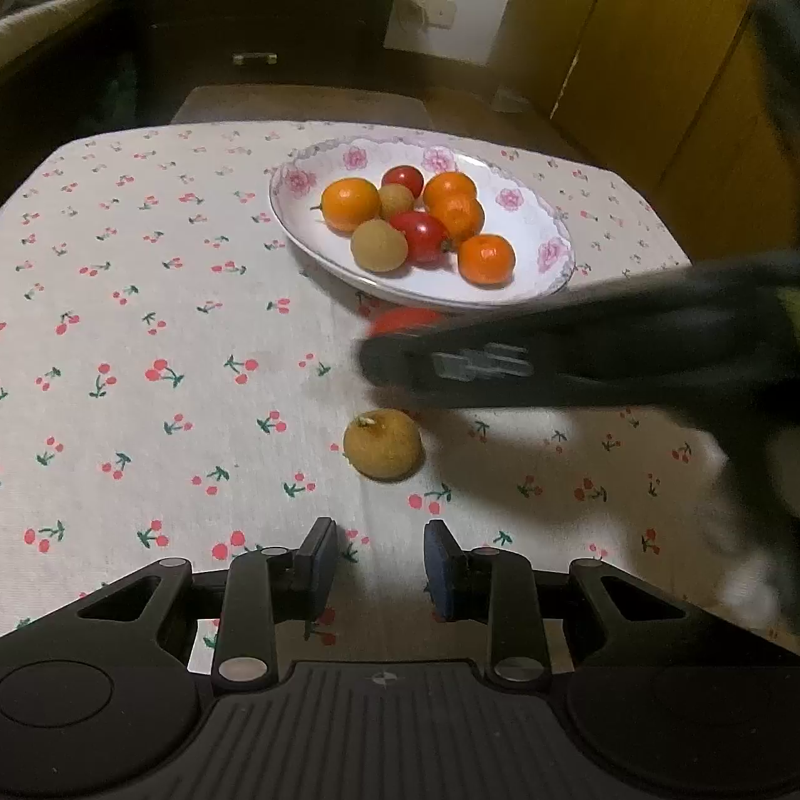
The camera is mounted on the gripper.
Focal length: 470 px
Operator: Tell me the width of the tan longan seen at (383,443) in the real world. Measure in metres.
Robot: 0.032 m
